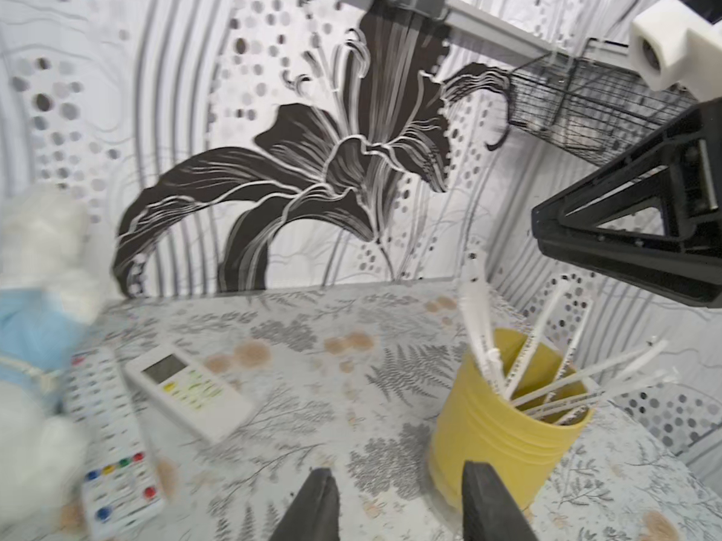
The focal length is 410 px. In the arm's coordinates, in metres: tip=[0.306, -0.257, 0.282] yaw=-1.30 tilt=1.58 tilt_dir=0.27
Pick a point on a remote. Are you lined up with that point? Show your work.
Remote: pixel (197, 398)
Where the gripper would land if lowered vertically: below the image
Gap right in the image ≈ -0.115 m
Gap up in the image ≈ 0.240 m
Image right, in the arm's axes = (cos(yaw), sin(yaw)) = (cos(-1.30), sin(-1.30)) = (0.267, -0.964)
Image up, in the arm's axes = (-sin(yaw), cos(yaw)) = (0.964, 0.267)
Move = gap right × image right + gap up × image up = -0.115 × (0.267, -0.964) + 0.240 × (0.964, 0.267) = (0.201, 0.175) m
New position = tip + move = (0.306, -0.257) + (0.201, 0.175) = (0.507, -0.082) m
Distance to move = √(0.201² + 0.175²) = 0.267 m
Lined up (within 0.02 m)? 0.267 ≥ 0.02, so no
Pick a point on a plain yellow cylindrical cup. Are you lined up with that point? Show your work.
Plain yellow cylindrical cup: pixel (483, 431)
Where the gripper would land if lowered vertically: below the image
Gap right in the image ≈ 0.130 m
Gap up in the image ≈ 0.180 m
Image right, in the arm's axes = (cos(yaw), sin(yaw)) = (cos(-1.30), sin(-1.30)) = (0.267, -0.964)
Image up, in the arm's axes = (-sin(yaw), cos(yaw)) = (0.964, 0.267)
Move = gap right × image right + gap up × image up = 0.130 × (0.267, -0.964) + 0.180 × (0.964, 0.267) = (0.208, -0.077) m
New position = tip + move = (0.306, -0.257) + (0.208, -0.077) = (0.514, -0.334) m
Distance to move = √(0.208² + (-0.077)²) = 0.222 m
Lined up (within 0.02 m)? 0.222 ≥ 0.02, so no
